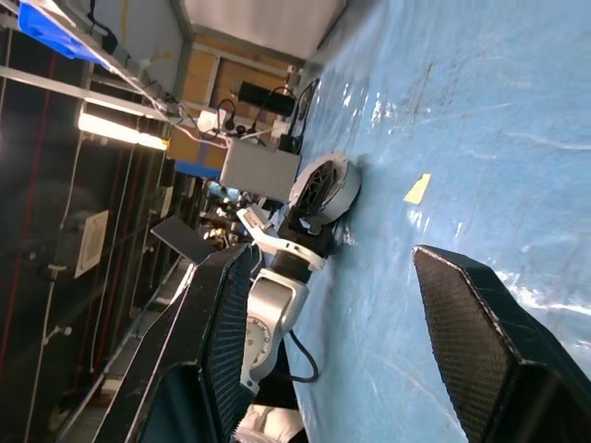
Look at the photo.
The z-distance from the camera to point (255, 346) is 0.340 m.
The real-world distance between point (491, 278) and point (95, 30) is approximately 0.620 m.
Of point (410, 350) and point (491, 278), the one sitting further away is point (410, 350).
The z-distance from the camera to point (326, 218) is 0.382 m.
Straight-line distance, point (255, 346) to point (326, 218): 0.146 m.
